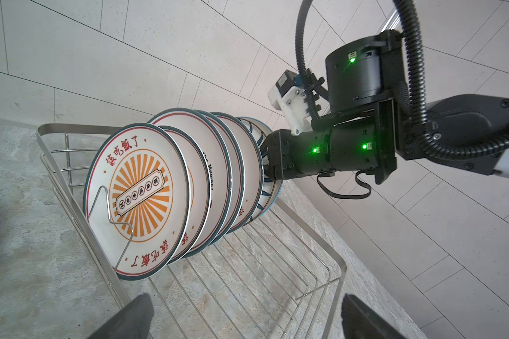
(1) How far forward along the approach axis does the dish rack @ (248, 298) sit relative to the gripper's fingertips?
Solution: Approximately 170 mm.
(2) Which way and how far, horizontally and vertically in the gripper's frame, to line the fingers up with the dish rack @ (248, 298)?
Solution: 8 mm to the right, 223 mm down.
